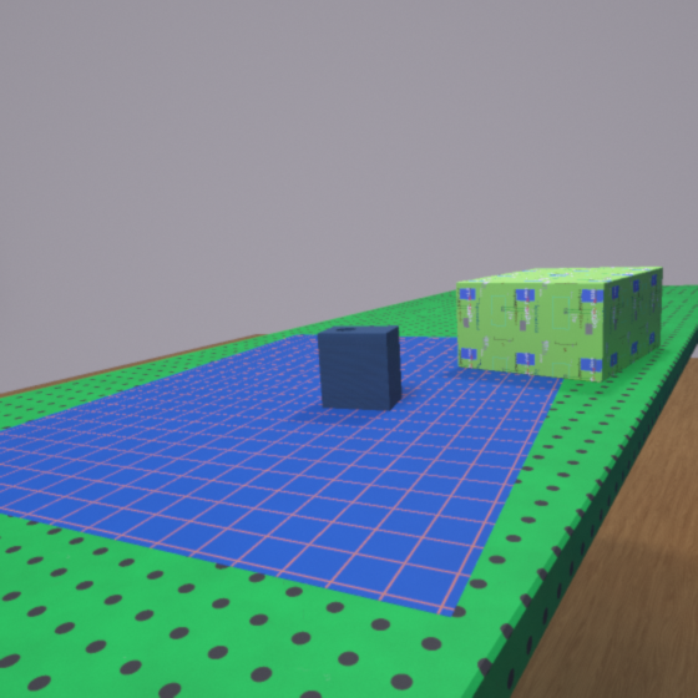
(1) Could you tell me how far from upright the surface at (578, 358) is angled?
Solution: 0°.
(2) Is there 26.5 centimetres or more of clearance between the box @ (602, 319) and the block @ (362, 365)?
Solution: No.
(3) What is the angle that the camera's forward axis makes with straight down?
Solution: 80°.
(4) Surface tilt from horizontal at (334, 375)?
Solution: 90°.
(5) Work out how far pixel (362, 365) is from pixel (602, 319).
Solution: 22.5 centimetres.
